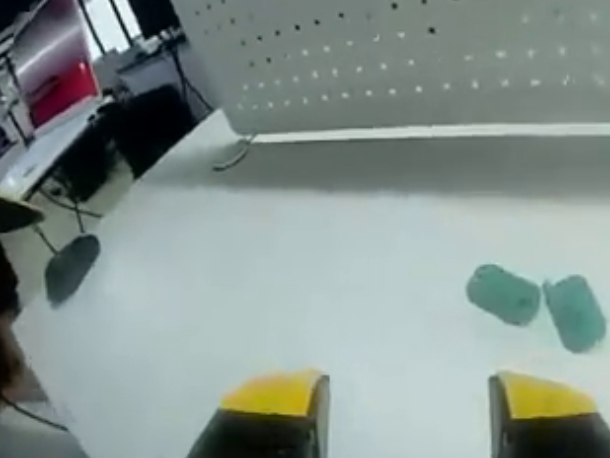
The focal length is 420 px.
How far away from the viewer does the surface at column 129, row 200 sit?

Approximately 569 mm.

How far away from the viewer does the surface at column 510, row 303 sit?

Approximately 201 mm.

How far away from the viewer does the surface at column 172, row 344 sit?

Approximately 302 mm.

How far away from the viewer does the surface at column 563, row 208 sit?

Approximately 234 mm.

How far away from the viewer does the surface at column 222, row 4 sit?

Approximately 385 mm.

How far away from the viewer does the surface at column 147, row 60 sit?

Approximately 2559 mm.

